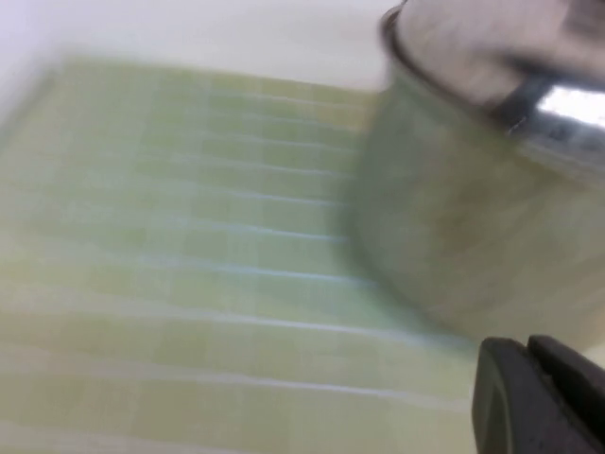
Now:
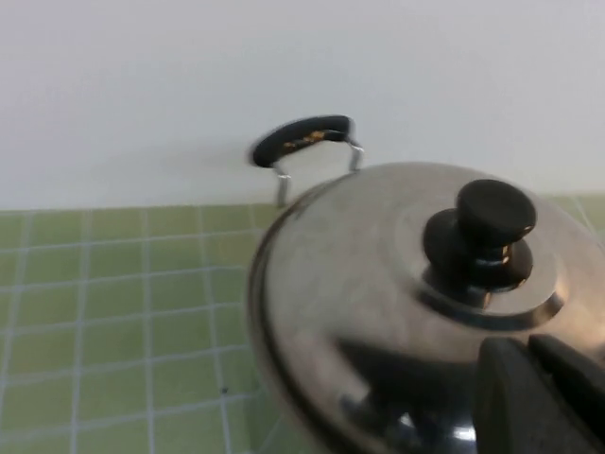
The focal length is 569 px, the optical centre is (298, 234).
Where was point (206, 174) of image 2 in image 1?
[313, 46]
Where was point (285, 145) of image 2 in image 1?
out of view
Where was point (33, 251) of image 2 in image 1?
[145, 86]
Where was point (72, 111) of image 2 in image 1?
out of view
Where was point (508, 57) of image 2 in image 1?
out of view
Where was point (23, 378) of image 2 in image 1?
[129, 163]
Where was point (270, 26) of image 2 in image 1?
out of view
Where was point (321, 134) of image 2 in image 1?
out of view
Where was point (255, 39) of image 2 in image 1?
out of view
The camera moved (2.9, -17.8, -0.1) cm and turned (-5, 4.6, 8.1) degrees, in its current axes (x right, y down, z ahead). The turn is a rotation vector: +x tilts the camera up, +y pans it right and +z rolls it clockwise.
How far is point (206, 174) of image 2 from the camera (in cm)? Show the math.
Same point in image 1: (313, 46)
Lens distortion: small
Without the rotation = (313, 46) rotated by (5, -4.6, -8.1) degrees = (236, -8)
Shift in y = -8 - 174 = -182 px
Pixels from centre = -8 - 234 = -242 px
Depth = (focal length × move down - pixels from centre × move ahead) / shift = (569 × (-17.8) - (-242) × (-0.1)) / (-182) = (-10128.2 - 24.2) / (-182) = -10152.4 / (-182) = 55.8 cm
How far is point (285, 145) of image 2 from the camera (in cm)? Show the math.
Same point in image 1: out of view, so can't triangulate
Depth by eye ≈ 40.7 cm
